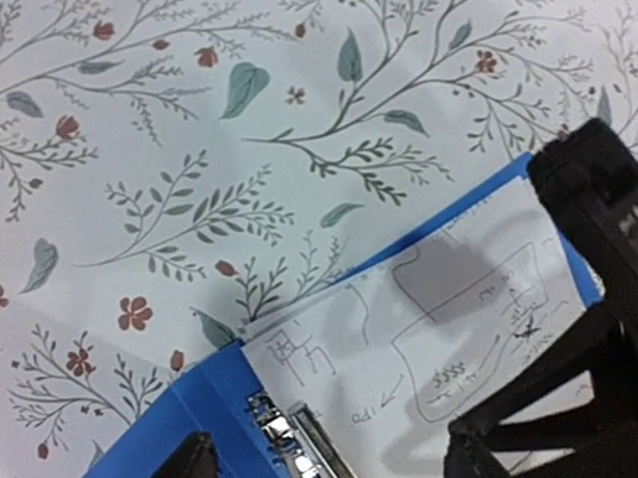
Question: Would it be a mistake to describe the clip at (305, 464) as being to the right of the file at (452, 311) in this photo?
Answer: yes

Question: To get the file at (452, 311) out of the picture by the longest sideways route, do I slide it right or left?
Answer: left

